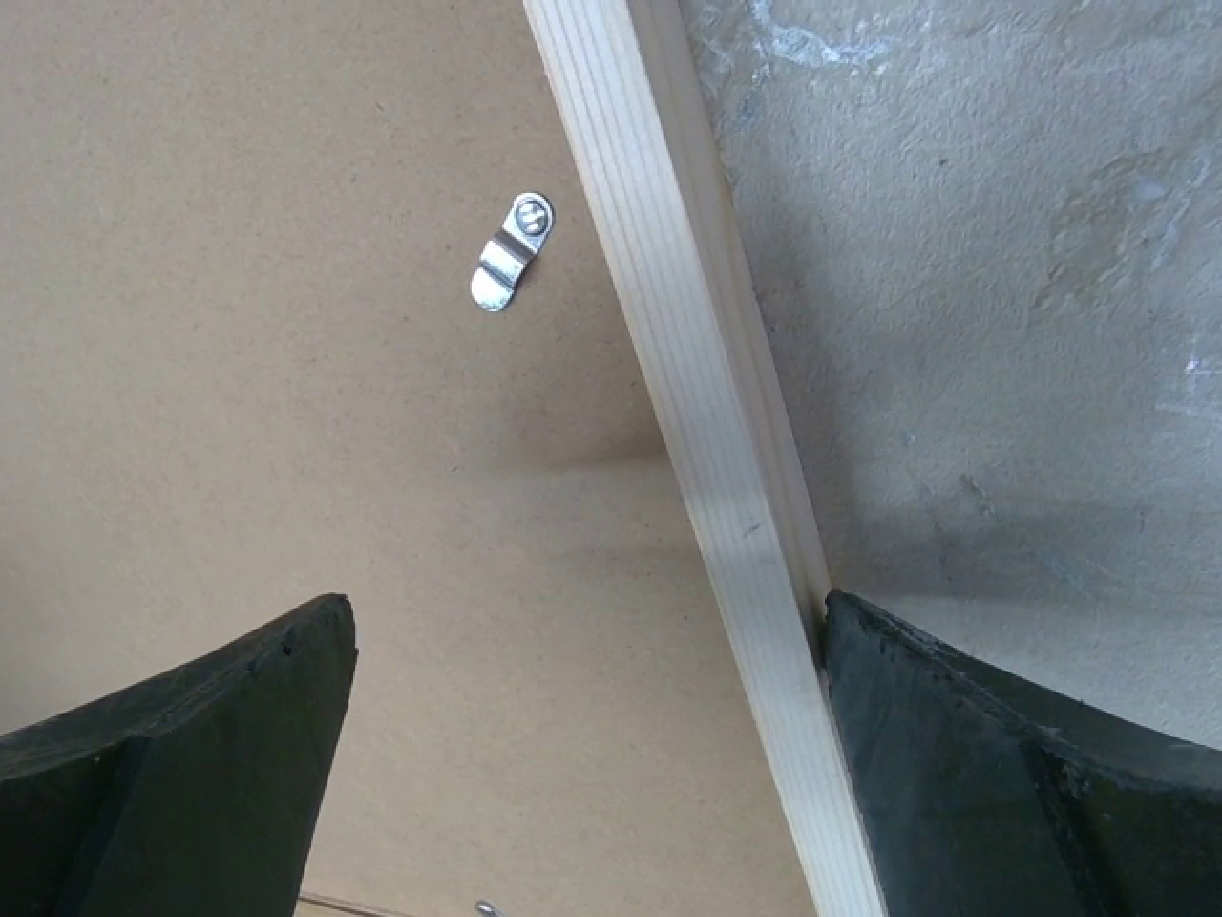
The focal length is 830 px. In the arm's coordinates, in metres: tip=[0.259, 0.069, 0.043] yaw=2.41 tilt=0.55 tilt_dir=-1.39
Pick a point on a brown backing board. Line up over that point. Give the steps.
Brown backing board: at (161, 409)
Spot straight below the gripper: (648, 536)
Gap right in the picture ≈ -0.136 m
Gap up in the picture ≈ 0.005 m
Picture right, in the arm's axes = (cos(yaw), sin(yaw)) = (cos(2.41), sin(2.41)) = (-0.744, 0.668)
Picture up, in the arm's axes = (-sin(yaw), cos(yaw)) = (-0.668, -0.744)
Move = gap right * picture right + gap up * picture up = -0.136 * (-0.744, 0.668) + 0.005 * (-0.668, -0.744) = (0.098, -0.095) m
Target = tip + move = (0.259, 0.069) + (0.098, -0.095) = (0.357, -0.026) m
Distance to move = sqrt(0.098^2 + (-0.095)^2) = 0.136 m
Lined up to begin with (within 0.02 m)? 0.136 >= 0.02, so no
